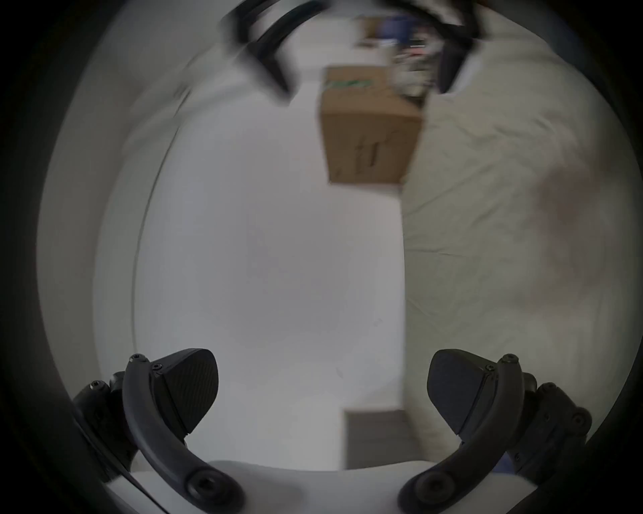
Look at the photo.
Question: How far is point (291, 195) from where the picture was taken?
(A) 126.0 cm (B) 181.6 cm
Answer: (A)

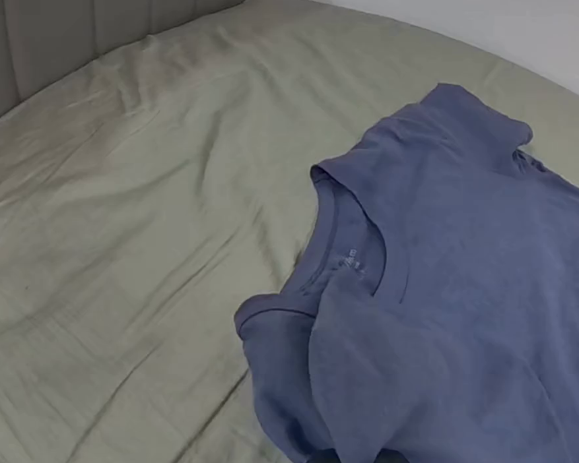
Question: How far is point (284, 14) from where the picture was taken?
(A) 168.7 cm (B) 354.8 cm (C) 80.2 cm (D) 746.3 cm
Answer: (C)

